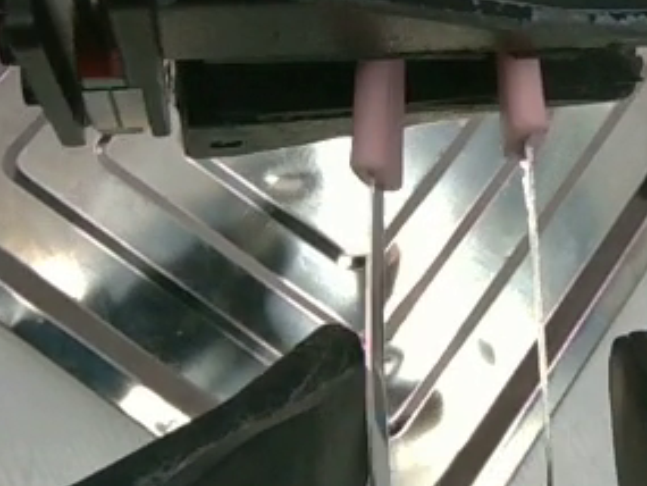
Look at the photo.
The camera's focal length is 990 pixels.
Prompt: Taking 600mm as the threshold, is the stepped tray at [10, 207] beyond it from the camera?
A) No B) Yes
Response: A) No

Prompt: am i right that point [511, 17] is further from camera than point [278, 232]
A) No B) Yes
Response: A) No

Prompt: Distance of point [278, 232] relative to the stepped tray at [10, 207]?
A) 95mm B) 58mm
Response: A) 95mm

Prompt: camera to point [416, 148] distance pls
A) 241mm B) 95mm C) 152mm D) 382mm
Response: D) 382mm

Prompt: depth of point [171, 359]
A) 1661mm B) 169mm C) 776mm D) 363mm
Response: D) 363mm

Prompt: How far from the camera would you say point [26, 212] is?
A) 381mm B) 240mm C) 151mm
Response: A) 381mm

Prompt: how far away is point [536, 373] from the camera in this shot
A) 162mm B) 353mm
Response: B) 353mm

